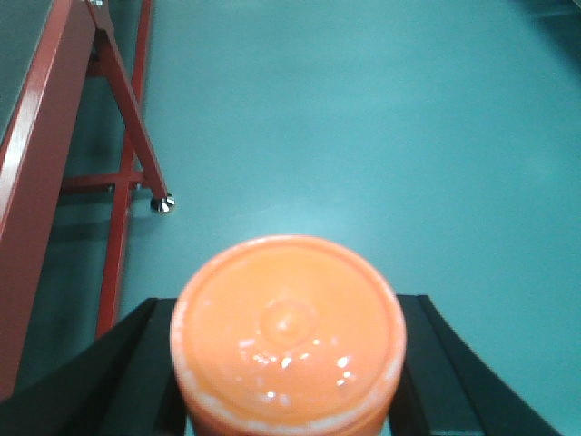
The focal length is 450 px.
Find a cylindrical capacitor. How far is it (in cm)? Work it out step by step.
Pixel: (289, 331)
Edges: (170, 335), (406, 335)
Size in the image = 406 − 170 = 236 px
True size ≈ 5.5 cm
Distance = focal length × true size ÷ size in the image = 450 × 5.5 ÷ 236 = 10.5 cm
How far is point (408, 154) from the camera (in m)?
1.50
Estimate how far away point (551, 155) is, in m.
1.50
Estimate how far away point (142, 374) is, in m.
0.10
